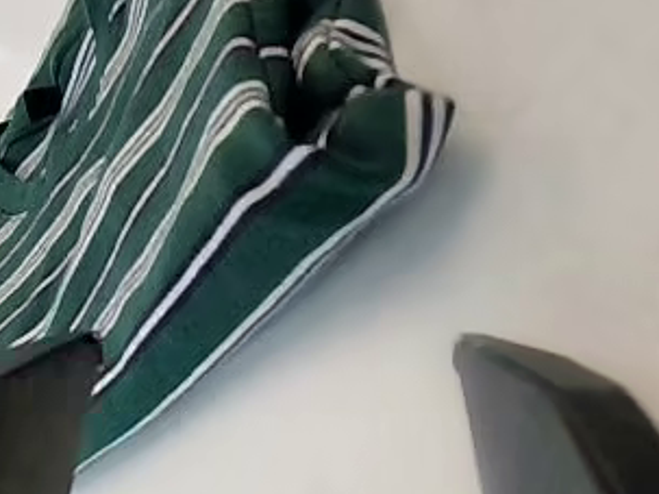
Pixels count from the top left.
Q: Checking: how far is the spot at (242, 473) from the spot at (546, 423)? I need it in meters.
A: 0.091
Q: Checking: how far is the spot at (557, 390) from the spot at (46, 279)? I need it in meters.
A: 0.207
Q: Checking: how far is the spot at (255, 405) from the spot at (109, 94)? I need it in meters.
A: 0.148
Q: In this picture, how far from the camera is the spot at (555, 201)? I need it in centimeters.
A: 10.9
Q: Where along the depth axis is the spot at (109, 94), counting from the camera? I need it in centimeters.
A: 24.3
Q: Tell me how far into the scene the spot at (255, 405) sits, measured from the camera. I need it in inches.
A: 5.9
